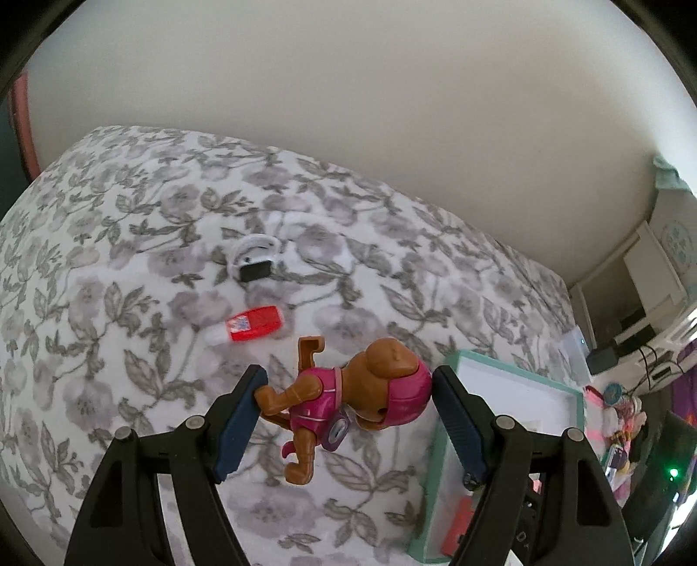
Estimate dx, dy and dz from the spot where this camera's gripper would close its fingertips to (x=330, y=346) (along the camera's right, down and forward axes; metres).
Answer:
(-0.017, 0.013, 0.135)

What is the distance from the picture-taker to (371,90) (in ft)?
1.117

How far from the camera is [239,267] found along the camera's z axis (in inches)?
9.83

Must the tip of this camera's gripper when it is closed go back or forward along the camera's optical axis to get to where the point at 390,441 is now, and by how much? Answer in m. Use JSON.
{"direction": "forward", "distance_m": 0.100}

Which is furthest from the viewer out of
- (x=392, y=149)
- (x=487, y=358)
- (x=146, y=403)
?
(x=392, y=149)

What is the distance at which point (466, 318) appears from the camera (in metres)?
0.336

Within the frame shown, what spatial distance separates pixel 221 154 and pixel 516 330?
0.563 m

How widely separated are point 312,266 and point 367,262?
68mm

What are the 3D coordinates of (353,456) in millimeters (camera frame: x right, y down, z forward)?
(6, 144, 216)

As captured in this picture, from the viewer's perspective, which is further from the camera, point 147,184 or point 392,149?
point 392,149

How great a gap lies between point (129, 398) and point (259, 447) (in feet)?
0.441

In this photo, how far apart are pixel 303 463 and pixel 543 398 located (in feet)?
1.248

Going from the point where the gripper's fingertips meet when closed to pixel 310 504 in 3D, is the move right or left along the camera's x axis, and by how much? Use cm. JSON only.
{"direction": "left", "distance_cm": 3.2}

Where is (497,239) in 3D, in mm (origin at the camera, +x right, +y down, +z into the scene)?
(300, -119, 465)

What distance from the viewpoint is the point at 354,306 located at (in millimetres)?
296

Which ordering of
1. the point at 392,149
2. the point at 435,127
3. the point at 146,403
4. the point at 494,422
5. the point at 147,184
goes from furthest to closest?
the point at 392,149
the point at 435,127
the point at 147,184
the point at 146,403
the point at 494,422

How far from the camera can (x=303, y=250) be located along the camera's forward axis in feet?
1.007

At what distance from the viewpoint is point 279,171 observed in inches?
15.16

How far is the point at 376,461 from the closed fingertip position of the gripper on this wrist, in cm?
14.9

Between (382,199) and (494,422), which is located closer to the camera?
(494,422)

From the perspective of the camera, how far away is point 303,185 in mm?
380

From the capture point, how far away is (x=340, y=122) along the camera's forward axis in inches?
15.48

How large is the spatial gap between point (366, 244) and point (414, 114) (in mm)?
257

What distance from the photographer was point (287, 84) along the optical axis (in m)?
0.346

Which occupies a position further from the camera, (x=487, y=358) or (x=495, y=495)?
(x=487, y=358)

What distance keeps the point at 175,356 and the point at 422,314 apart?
277 millimetres

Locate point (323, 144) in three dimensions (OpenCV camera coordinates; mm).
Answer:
(-42, -280, 427)
